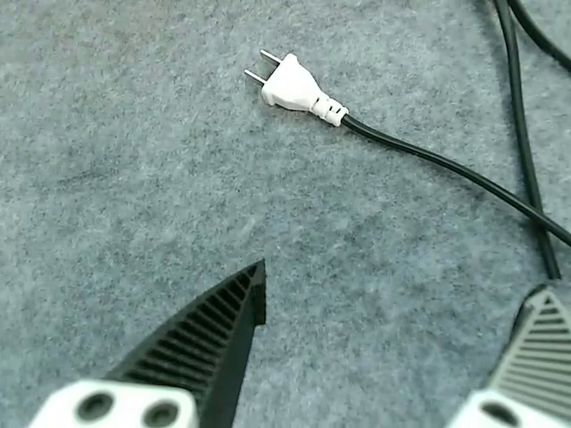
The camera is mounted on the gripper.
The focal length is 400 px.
**Which of the loose plug at pixel 293,86 and the spot at 23,183 is the camera farther from?
a) the spot at 23,183
b) the loose plug at pixel 293,86**
a

**Give an estimate of the distance between the loose plug at pixel 293,86 and the spot at 147,377.
a) 14.0 cm
b) 6.7 cm**
a

**Depth reading at the spot at 492,31?
a) 18.2 cm
b) 8.4 cm**
a

**How far from the camera would you say the spot at 418,284 is?
a) 28.3 cm
b) 16.1 cm**
b

**Find the depth of the spot at 301,382.
a) 8.7 cm
b) 16.1 cm**
b

**Let me know whether the spot at 147,377 is farther from the camera than 10 cm.
a) No
b) Yes**
a

**what is distance of the spot at 177,122 to the camera
a) 34.0 cm
b) 95.5 cm
c) 20.3 cm
d) 57.0 cm**
c

